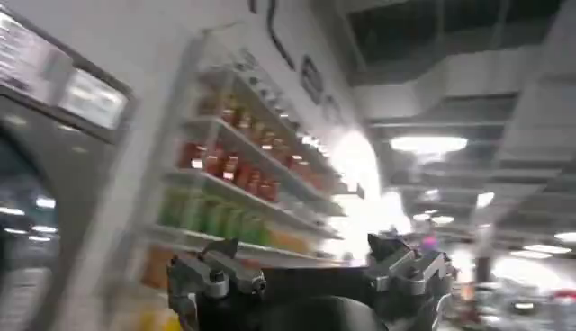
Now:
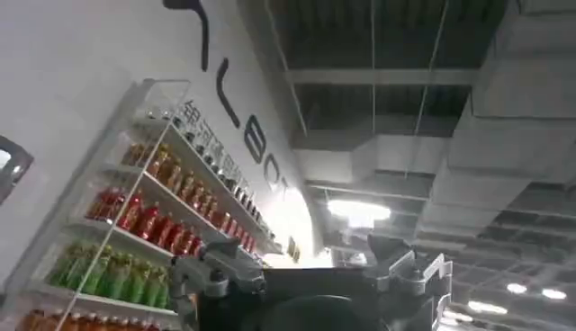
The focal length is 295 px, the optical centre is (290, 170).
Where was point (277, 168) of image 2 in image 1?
[337, 108]
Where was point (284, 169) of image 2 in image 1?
[344, 109]
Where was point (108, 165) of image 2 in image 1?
[185, 119]
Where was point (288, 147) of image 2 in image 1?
[346, 84]
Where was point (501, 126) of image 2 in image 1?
out of view
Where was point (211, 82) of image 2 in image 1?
[262, 24]
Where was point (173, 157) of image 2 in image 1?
[240, 104]
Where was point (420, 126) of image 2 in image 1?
[498, 37]
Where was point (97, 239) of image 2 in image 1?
[189, 184]
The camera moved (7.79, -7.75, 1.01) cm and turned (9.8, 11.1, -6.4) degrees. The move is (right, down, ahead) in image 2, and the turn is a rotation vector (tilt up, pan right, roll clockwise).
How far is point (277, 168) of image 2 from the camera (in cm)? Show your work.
In image 1: (337, 108)
Lens distortion: small
With the camera's turn undone = (337, 108) rotated by (-9.8, -11.1, 6.4) degrees = (283, 162)
Shift in x = 283 - 277 = 6 px, too small to triangulate
Depth ≈ 432.0 cm
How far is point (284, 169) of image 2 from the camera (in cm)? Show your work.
In image 1: (344, 109)
Lens distortion: small
With the camera's turn undone = (344, 109) rotated by (-9.8, -11.1, 6.4) degrees = (289, 164)
Shift in x = 289 - 284 = 5 px, too small to triangulate
Depth ≈ 458.8 cm
